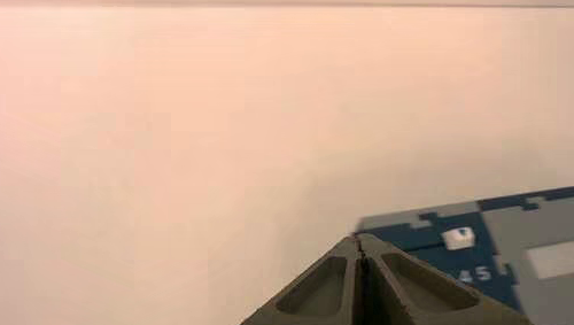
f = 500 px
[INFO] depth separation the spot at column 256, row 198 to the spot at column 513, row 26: 17.9 cm
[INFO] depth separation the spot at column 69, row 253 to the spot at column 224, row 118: 9.1 cm
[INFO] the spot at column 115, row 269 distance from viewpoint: 41.9 cm
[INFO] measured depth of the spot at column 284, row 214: 46.1 cm
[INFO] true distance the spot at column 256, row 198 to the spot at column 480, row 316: 38.9 cm
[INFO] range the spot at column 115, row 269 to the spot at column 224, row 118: 18.1 cm
